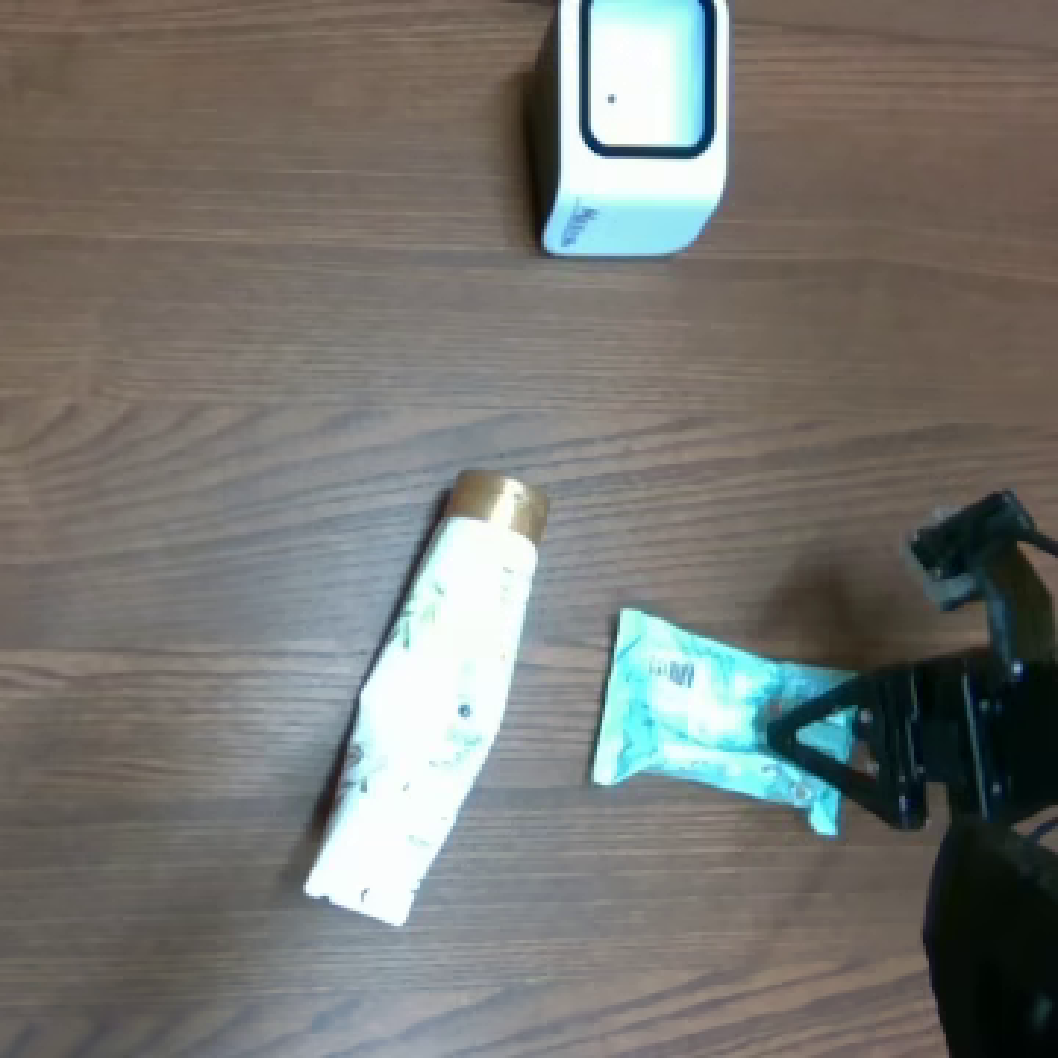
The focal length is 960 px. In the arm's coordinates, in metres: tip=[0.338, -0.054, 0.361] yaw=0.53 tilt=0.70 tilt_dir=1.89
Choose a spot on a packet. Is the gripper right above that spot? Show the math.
Packet: pixel (700, 700)
Spot straight below the gripper: (268, 774)
Offset right in the image ≈ 0.214 m
Offset up in the image ≈ 0.037 m
Image right, in the arm's axes = (cos(yaw), sin(yaw)) = (cos(0.53), sin(0.53)) = (0.863, 0.506)
Image up, in the arm's axes = (-sin(yaw), cos(yaw)) = (-0.506, 0.863)
Move = offset right × image right + offset up × image up = 0.214 × (0.863, 0.506) + 0.037 × (-0.506, 0.863) = (0.166, 0.140) m
New position = tip + move = (0.338, -0.054) + (0.166, 0.140) = (0.504, 0.086) m
Distance to move = √(0.166² + 0.140²) = 0.217 m
Lined up (within 0.02 m)? 0.217 ≥ 0.02, so no
